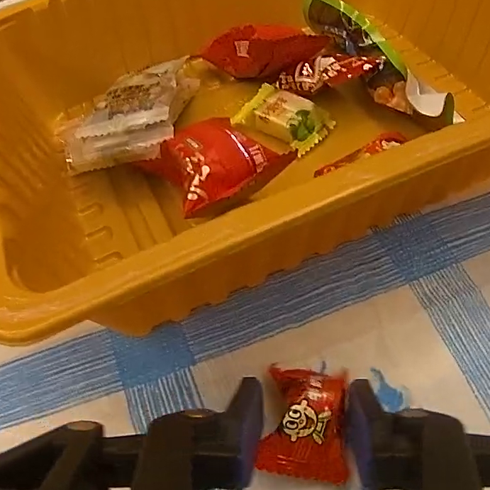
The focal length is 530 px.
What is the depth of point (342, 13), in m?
0.260
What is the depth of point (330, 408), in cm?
15.8
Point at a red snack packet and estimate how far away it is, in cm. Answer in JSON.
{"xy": [307, 447], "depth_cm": 15.4}
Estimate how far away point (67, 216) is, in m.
0.217
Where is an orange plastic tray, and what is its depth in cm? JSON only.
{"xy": [102, 245], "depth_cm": 21.4}
